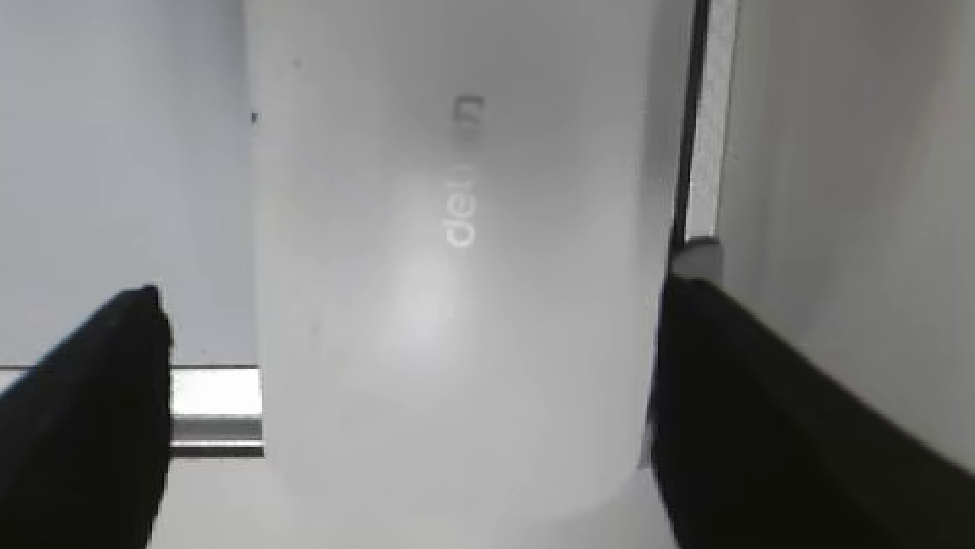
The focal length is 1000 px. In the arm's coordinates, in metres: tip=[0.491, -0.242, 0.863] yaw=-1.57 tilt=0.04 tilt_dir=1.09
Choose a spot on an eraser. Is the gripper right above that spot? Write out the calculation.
Eraser: pixel (455, 97)
Where the gripper would land: (413, 207)
Offset right in the image: about 0.007 m
Offset up in the image: about 0.017 m
Image right, in the arm's axes = (cos(yaw), sin(yaw)) = (cos(-1.57), sin(-1.57)) = (0.001, -1.000)
Image up, in the arm's axes = (-sin(yaw), cos(yaw)) = (1.000, 0.001)
Move = offset right * image right + offset up * image up = 0.007 * (0.001, -1.000) + 0.017 * (1.000, 0.001) = (0.017, -0.007) m
Goal = tip + move = (0.491, -0.242) + (0.017, -0.007) = (0.508, -0.249) m
Length of the move = sqrt(0.017^2 + (-0.007)^2) = 0.018 m
Lined up (within 0.02 m)? 0.018 < 0.02, so yes
